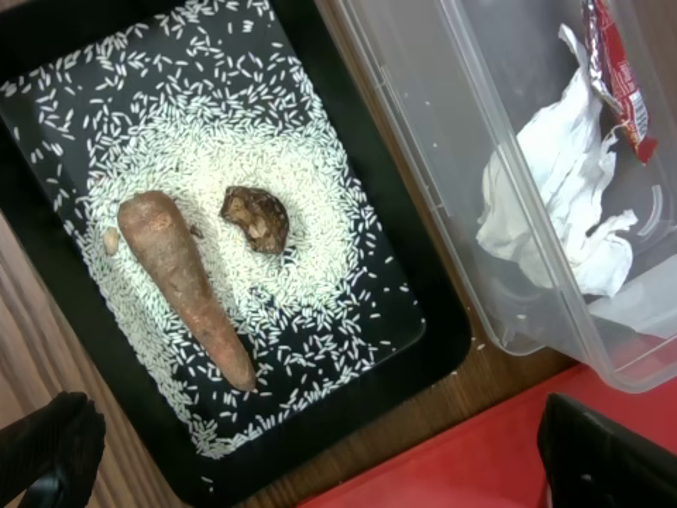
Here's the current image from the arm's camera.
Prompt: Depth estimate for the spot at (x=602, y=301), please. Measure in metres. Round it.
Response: I'd estimate 0.30 metres.

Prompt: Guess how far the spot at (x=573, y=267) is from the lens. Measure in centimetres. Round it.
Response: Estimated at 30 centimetres.

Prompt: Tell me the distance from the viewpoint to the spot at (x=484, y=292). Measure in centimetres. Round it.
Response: It's 30 centimetres away.

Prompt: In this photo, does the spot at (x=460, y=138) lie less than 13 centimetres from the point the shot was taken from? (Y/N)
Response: N

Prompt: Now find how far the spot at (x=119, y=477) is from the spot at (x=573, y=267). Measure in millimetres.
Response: Roughly 310 millimetres in a straight line.

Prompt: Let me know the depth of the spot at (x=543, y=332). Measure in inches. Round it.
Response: The camera is 10 inches from the spot at (x=543, y=332).

